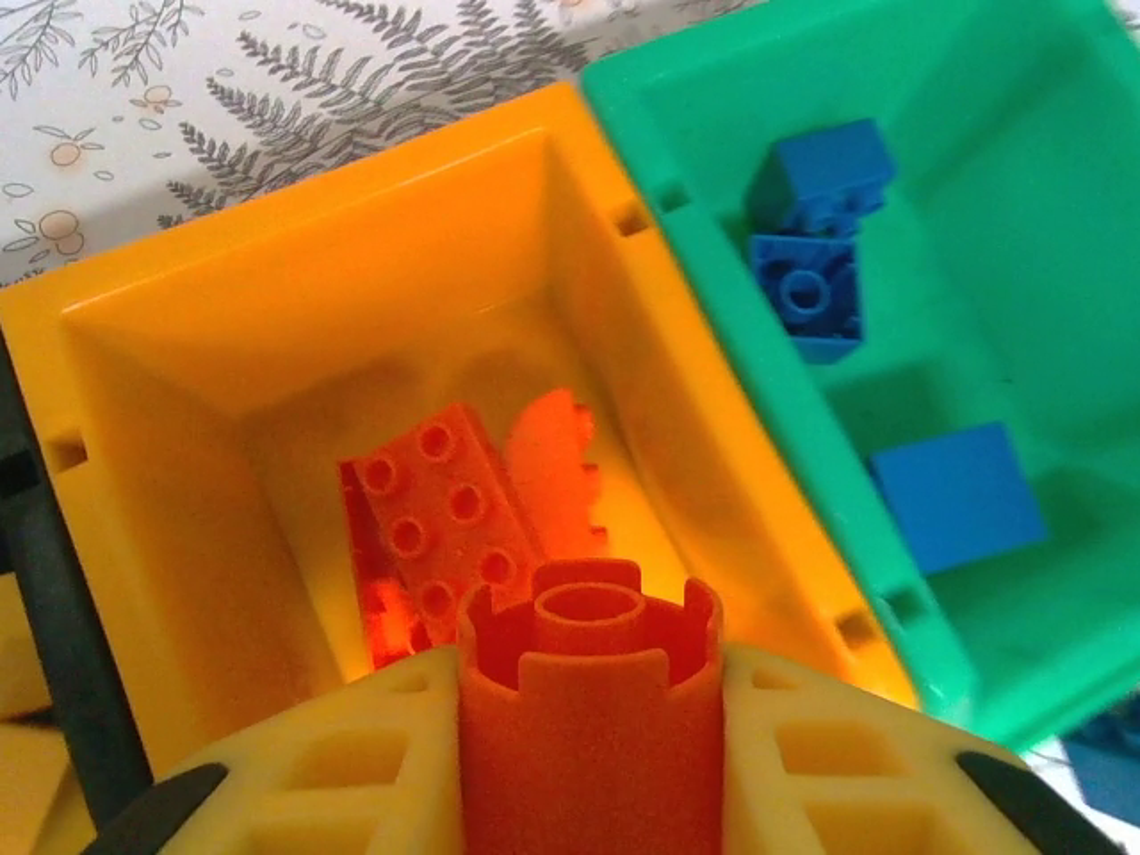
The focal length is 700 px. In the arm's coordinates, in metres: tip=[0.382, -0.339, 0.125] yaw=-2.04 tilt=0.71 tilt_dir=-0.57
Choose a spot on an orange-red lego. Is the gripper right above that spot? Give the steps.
Orange-red lego: at (592, 695)
Where the gripper would land: (589, 682)
Offset right in the picture: about -0.003 m
Offset up in the picture: about 0.001 m
Picture right, in the arm's axes = (cos(yaw), sin(yaw)) = (cos(-2.04), sin(-2.04)) = (-0.452, -0.892)
Picture up, in the arm's axes = (-sin(yaw), cos(yaw)) = (0.892, -0.452)
Move = offset right * picture right + offset up * picture up = -0.003 * (-0.452, -0.892) + 0.001 * (0.892, -0.452) = (0.002, 0.002) m
Target = tip + move = (0.382, -0.339) + (0.002, 0.002) = (0.384, -0.337) m
Length of the move = sqrt(0.002^2 + 0.002^2) = 0.003 m
Lined up (within 0.02 m)? 0.003 < 0.02, so yes
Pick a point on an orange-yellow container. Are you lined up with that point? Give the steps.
Orange-yellow container: at (357, 285)
Where the gripper would land: (589, 682)
Offset right in the picture: about -0.048 m
Offset up in the picture: about 0.082 m
Picture right, in the arm's axes = (cos(yaw), sin(yaw)) = (cos(-2.04), sin(-2.04)) = (-0.452, -0.892)
Picture up, in the arm's axes = (-sin(yaw), cos(yaw)) = (0.892, -0.452)
Move = offset right * picture right + offset up * picture up = -0.048 * (-0.452, -0.892) + 0.082 * (0.892, -0.452) = (0.095, 0.006) m
Target = tip + move = (0.382, -0.339) + (0.095, 0.006) = (0.477, -0.333) m
Length of the move = sqrt(0.095^2 + 0.006^2) = 0.095 m
Lined up (within 0.02 m)? 0.095 >= 0.02, so no
